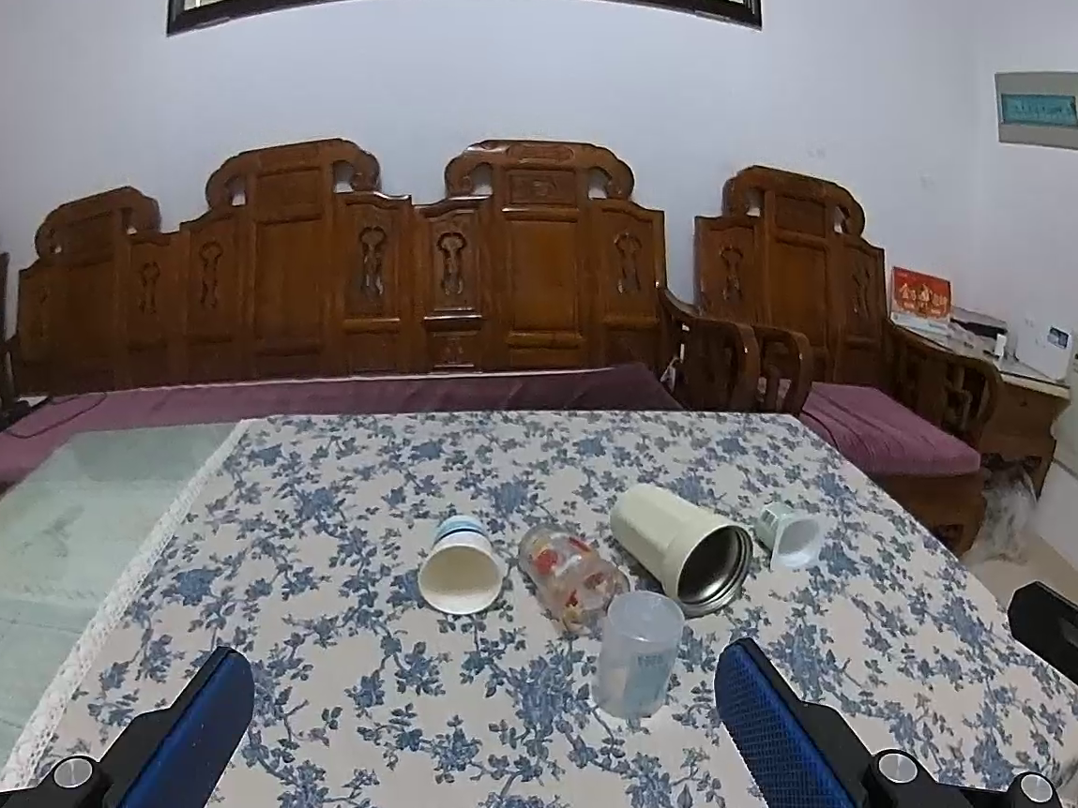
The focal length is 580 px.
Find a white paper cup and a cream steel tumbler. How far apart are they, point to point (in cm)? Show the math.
White paper cup: at (460, 564), depth ≈ 49.1 cm
Cream steel tumbler: at (682, 541), depth ≈ 47.0 cm
Difference across the image ≈ 19.0 cm
Depth difference = 49.1 − 47.0 = 2.1 cm
Straight-line distance = √(difference across the image² + depth difference²) = √(19.0² + 2.1²) = 19.1 cm
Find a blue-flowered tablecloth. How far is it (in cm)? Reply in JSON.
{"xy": [488, 787], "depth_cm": 34.3}
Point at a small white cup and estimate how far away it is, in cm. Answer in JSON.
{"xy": [790, 536], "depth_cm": 54.2}
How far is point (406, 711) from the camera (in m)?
0.404
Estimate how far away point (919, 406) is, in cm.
134.1
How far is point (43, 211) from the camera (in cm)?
136.5
